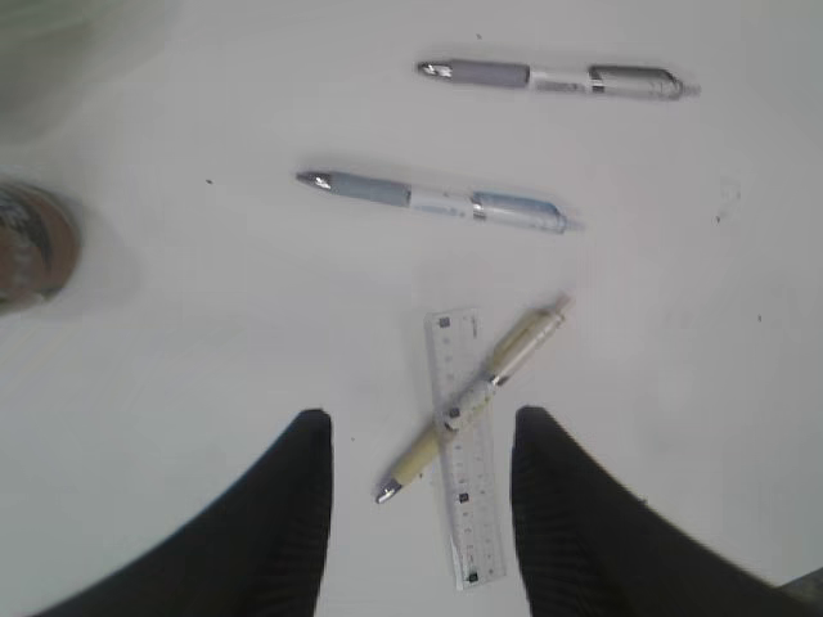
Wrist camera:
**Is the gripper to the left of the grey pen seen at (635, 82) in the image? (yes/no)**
yes

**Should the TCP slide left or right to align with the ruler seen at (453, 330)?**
right

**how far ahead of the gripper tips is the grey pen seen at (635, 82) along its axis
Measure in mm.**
239 mm

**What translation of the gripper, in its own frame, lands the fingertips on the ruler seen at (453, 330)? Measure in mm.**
right by 18 mm; down by 62 mm; forward by 189 mm

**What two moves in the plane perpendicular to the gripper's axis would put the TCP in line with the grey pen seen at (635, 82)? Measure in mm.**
right by 110 mm; up by 54 mm

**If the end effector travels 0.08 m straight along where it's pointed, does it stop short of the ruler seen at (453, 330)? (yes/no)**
yes

